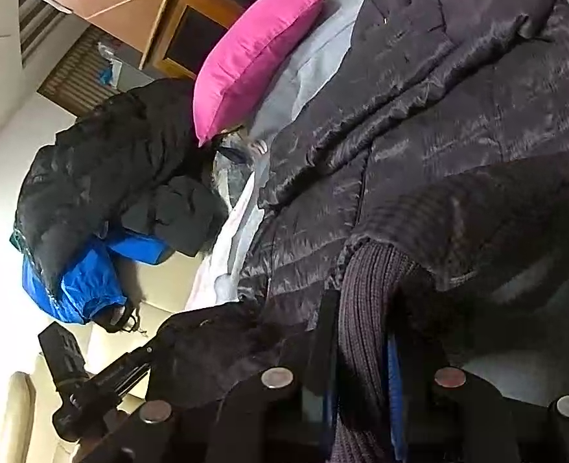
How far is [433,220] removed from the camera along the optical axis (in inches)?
4.41

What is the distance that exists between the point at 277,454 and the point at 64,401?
36.9 cm

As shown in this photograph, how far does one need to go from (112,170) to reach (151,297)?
313 mm

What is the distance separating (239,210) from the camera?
890 millimetres

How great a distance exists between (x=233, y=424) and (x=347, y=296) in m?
0.048

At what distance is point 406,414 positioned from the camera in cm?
7.1

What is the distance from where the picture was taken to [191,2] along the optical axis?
99.0 centimetres

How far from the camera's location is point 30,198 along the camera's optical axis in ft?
2.979

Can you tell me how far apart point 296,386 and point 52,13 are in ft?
15.383

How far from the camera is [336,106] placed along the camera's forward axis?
1.415 feet

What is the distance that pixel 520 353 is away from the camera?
0.176 m

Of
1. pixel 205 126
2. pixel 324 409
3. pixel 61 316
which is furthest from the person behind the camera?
pixel 61 316

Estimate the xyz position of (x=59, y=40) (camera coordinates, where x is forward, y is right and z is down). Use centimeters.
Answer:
(369.1, -270.7, -205.6)

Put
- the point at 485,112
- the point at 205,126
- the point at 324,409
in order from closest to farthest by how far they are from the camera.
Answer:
1. the point at 324,409
2. the point at 485,112
3. the point at 205,126

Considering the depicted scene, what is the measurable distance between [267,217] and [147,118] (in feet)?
1.863

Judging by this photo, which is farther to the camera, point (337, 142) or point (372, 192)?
point (337, 142)

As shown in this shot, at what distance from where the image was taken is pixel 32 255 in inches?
36.96

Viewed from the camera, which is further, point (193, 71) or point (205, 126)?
point (193, 71)

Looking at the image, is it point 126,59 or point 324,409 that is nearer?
point 324,409

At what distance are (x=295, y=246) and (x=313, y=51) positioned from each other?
43.1 cm

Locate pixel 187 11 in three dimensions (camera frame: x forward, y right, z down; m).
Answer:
(1.029, -0.312, -0.629)

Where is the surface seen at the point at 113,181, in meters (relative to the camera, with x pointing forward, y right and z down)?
(0.870, -0.403, -0.107)

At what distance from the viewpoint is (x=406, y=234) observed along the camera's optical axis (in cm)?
10.9
